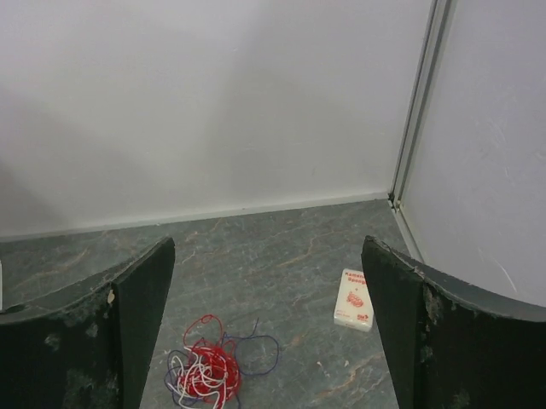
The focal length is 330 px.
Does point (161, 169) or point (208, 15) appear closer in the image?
point (208, 15)

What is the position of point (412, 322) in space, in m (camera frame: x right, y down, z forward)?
(0.042, 0.035, 0.098)

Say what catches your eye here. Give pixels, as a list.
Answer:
- cables (209, 371)

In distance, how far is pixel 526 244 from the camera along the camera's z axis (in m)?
0.435

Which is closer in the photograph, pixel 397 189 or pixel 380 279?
pixel 380 279

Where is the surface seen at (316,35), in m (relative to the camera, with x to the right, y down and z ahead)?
(0.080, -0.300, 0.585)

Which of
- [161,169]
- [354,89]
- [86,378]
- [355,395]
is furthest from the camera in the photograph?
[161,169]

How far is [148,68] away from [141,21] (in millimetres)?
80

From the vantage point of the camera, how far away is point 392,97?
680 millimetres

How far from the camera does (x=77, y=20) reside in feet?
1.780

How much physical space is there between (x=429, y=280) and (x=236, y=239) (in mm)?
716

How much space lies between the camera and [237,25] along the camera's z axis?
1.850 feet

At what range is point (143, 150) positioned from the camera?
2.395 feet

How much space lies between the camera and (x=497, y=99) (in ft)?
1.508

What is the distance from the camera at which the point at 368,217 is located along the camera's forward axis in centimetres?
80.2

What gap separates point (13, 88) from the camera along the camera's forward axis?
2.013ft

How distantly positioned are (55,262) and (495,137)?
36.83 inches

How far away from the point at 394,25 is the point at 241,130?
348 millimetres
